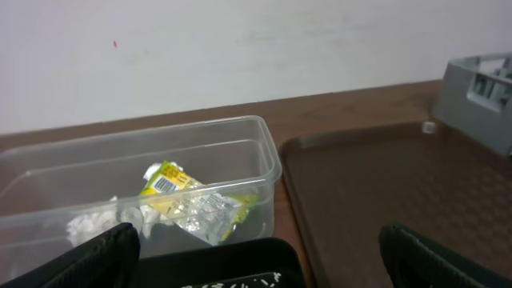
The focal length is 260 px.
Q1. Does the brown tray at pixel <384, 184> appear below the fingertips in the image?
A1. No.

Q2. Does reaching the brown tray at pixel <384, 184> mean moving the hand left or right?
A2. My answer: right.

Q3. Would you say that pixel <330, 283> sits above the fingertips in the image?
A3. No.

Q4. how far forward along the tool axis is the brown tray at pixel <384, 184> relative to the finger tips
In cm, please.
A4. 22.0 cm from the fingertips.

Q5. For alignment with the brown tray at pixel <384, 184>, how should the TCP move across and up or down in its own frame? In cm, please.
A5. The gripper should go 17.1 cm to the right and 13.0 cm down.

